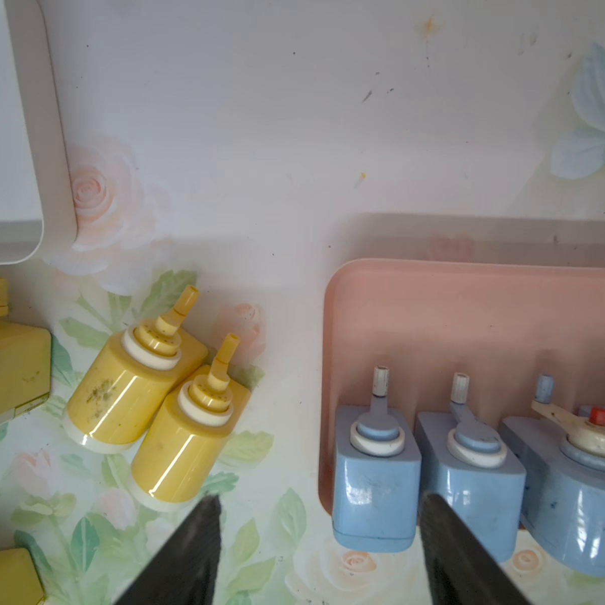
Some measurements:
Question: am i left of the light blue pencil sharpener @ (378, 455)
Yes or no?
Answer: Yes.

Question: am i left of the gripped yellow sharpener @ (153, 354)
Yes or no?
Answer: No.

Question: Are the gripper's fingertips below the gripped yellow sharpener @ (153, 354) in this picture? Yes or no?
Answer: Yes.

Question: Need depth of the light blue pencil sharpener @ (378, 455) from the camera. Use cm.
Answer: It's about 20.8 centimetres away.

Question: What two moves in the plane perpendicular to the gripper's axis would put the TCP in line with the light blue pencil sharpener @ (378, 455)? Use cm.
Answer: Shift 3.4 centimetres to the right and 7.7 centimetres down.

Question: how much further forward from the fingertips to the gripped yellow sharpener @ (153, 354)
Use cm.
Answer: Still 10.8 centimetres.

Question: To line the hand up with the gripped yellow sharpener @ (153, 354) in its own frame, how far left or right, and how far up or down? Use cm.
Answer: The in-plane displacement from the gripper axis to the gripped yellow sharpener @ (153, 354) amounts to 10.2 centimetres to the left and 2.2 centimetres down.

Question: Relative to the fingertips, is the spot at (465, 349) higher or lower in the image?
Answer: The spot at (465, 349) is higher in the image.

